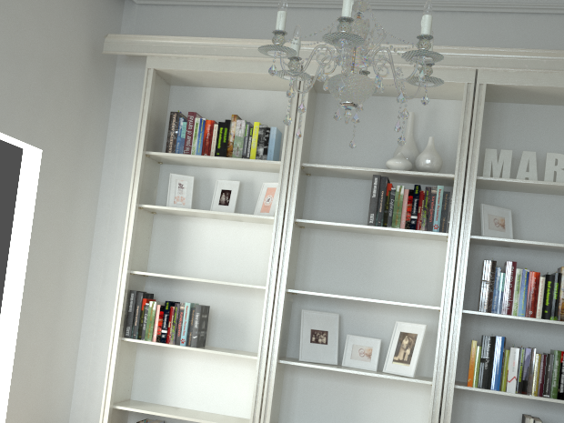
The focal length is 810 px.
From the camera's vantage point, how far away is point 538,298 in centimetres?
439

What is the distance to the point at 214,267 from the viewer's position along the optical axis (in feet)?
16.6

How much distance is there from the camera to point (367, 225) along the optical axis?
4918mm

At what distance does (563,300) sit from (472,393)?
759 millimetres

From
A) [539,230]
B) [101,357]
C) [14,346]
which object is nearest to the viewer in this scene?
[14,346]

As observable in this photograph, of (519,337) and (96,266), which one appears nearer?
(519,337)

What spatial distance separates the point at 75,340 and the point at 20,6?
6.97ft

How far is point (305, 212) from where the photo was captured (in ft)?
16.4

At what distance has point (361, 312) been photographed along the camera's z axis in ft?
15.9

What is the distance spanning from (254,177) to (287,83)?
24.4 inches

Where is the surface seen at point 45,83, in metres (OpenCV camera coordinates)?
(-1.32, -0.72, 4.49)

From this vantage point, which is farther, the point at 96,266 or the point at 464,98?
the point at 96,266

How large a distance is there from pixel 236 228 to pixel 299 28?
2369 millimetres

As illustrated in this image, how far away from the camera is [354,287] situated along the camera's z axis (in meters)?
4.88

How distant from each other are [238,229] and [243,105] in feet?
2.60

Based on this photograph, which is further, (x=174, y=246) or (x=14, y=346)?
(x=174, y=246)

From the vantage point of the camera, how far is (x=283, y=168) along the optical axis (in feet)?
15.4

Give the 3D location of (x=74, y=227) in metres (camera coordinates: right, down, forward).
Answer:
(-1.30, 0.10, 4.97)

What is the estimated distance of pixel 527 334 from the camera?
4.65m

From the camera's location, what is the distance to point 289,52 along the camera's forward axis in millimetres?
2569

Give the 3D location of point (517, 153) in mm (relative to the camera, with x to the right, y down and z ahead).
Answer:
(1361, -335, 4800)

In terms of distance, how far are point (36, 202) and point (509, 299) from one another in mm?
2665

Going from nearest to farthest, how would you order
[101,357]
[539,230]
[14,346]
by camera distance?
[14,346]
[539,230]
[101,357]
